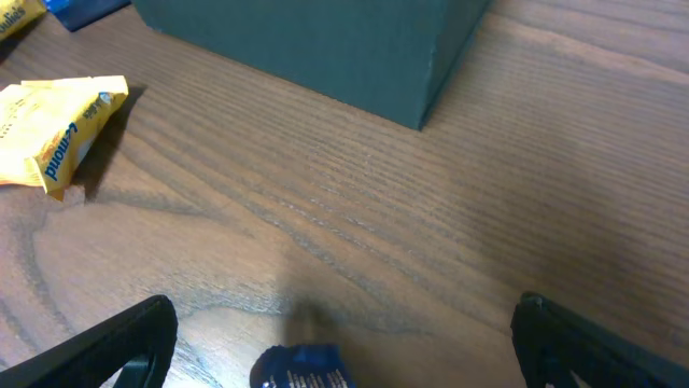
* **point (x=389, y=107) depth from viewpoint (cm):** 17.9
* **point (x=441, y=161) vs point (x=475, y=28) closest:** point (x=441, y=161)
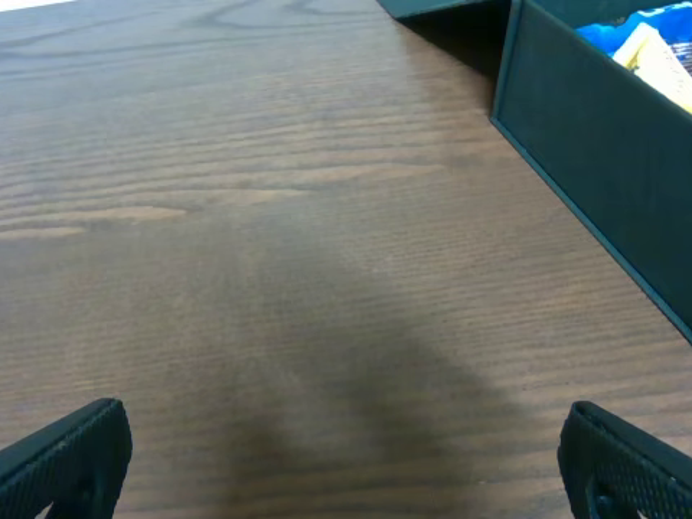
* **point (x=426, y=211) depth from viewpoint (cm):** 27.1
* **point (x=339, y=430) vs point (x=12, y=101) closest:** point (x=339, y=430)
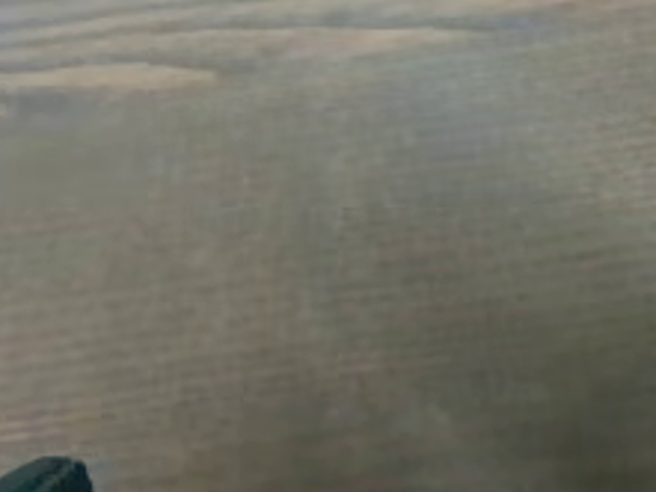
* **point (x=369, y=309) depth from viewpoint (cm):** 23.3
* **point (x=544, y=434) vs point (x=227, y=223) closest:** point (x=544, y=434)
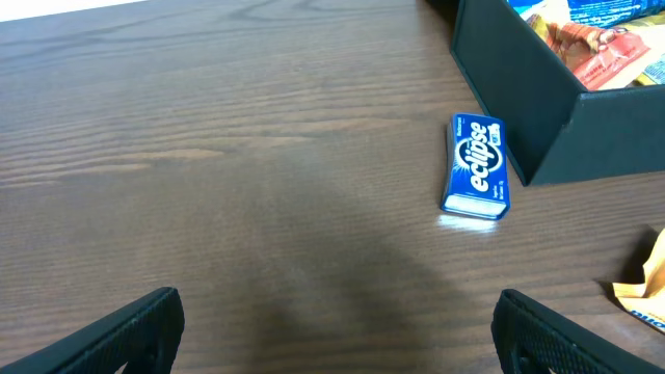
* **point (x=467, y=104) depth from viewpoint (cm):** 29.6
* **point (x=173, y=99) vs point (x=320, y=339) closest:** point (x=320, y=339)
